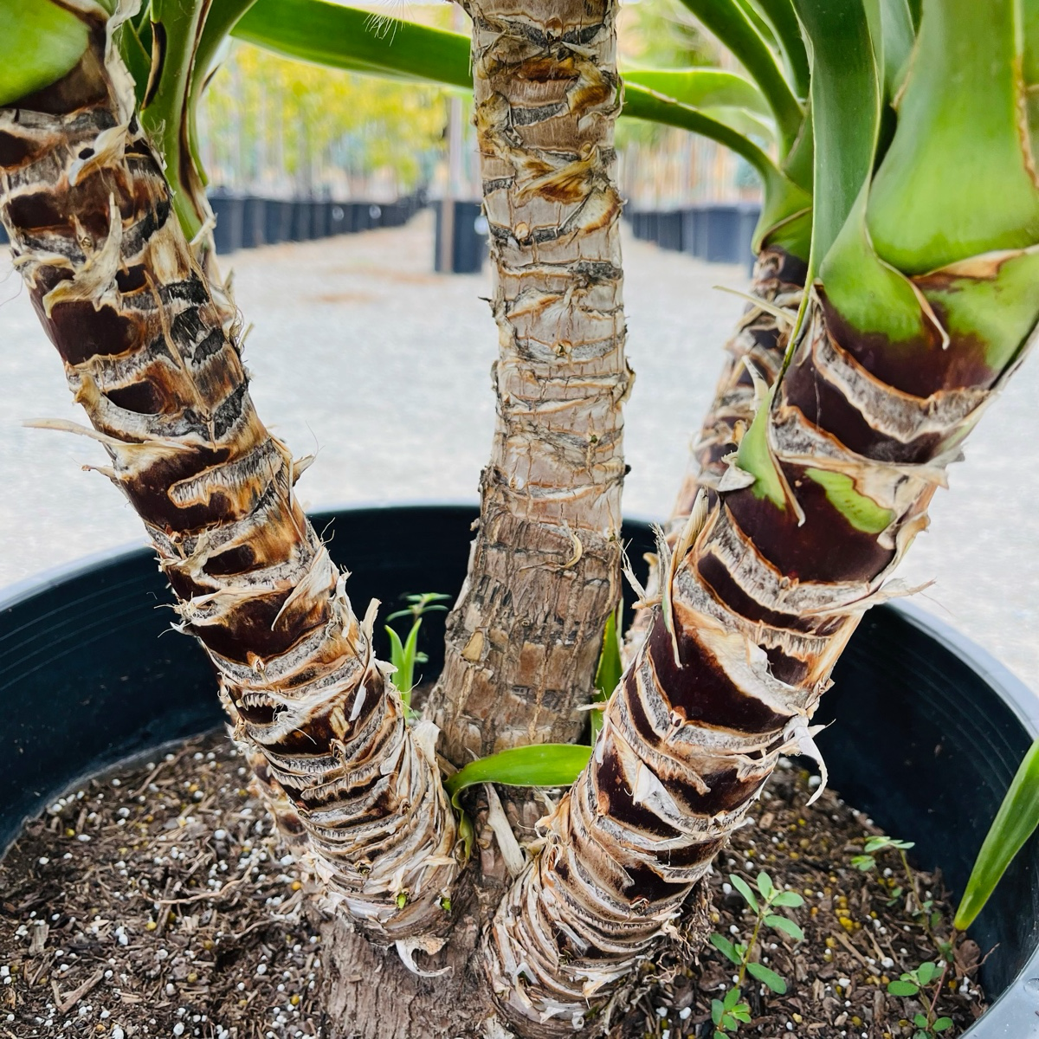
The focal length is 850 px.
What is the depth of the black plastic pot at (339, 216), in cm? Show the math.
Edge pixels: (335, 202), (335, 234)
Actual size ≈ 37.9 cm
Size in the image = 234 − 202 = 32 px
Distance = focal length × actual size ÷ size in the image = 850 × 37.9 ÷ 32 = 1006.7 cm
